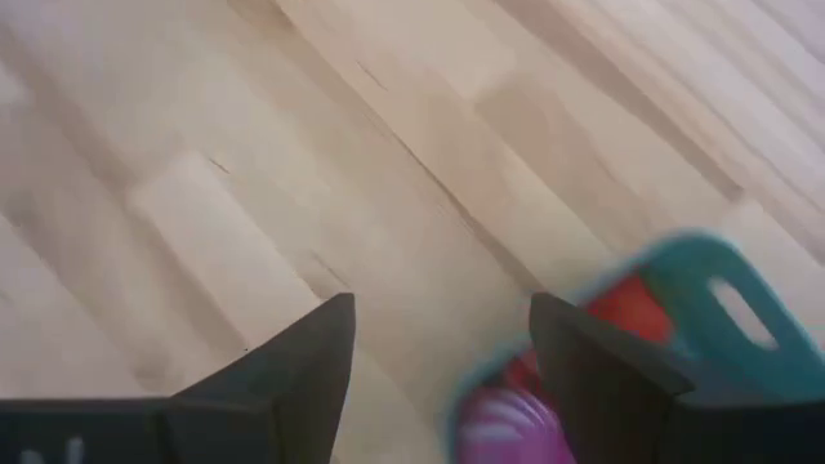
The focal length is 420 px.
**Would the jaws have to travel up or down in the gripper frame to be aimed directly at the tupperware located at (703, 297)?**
Down.

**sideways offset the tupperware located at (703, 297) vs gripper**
13.1 cm to the right.

